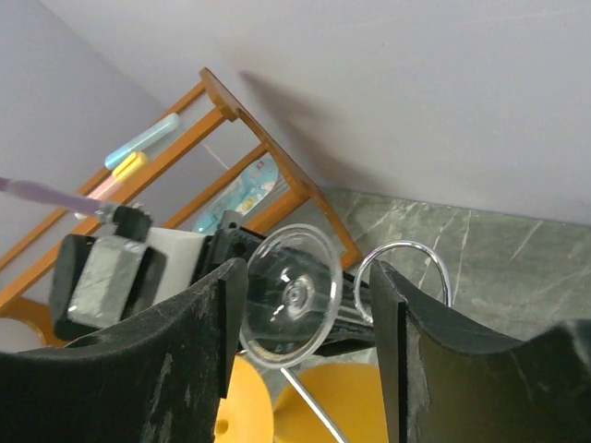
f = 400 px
what depth is the spot at <525, 366> at
[mm] Answer in JSON.
=> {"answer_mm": 42}
distance camera the wooden shelf at <284, 173>
[mm] Answer in JSON.
=> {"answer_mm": 541}
which one closer to camera, the spot at <99, 148> or the spot at <188, 178>? Answer in JSON.
=> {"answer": "spot at <99, 148>"}
Depth to the spot at <22, 119>, please. [mm] Answer in JSON.
=> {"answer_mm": 633}
What's the length of the vector from the spot at <22, 119> to the wooden shelf at <284, 173> (mm)? Answer in JSON.
=> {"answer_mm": 422}
Is the spot at <241, 96> less than 360 mm out from the lens? Answer in JSON.
=> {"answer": false}
Pick the nearer of the spot at <407, 331> and the spot at <14, 89>. Answer in JSON.
=> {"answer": "spot at <407, 331>"}
